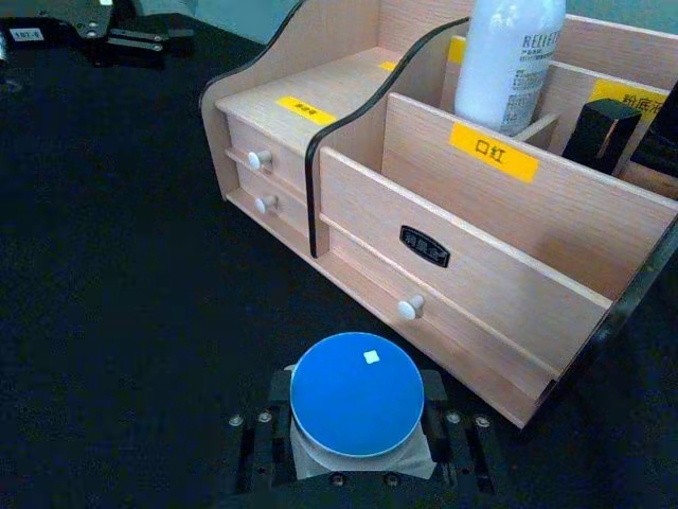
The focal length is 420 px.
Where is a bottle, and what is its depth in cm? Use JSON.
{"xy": [512, 41], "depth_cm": 19.8}
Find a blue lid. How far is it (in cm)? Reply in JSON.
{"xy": [356, 384], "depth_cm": 14.5}
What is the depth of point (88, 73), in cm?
54.1
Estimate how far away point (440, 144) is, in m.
0.241
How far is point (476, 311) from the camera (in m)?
0.202
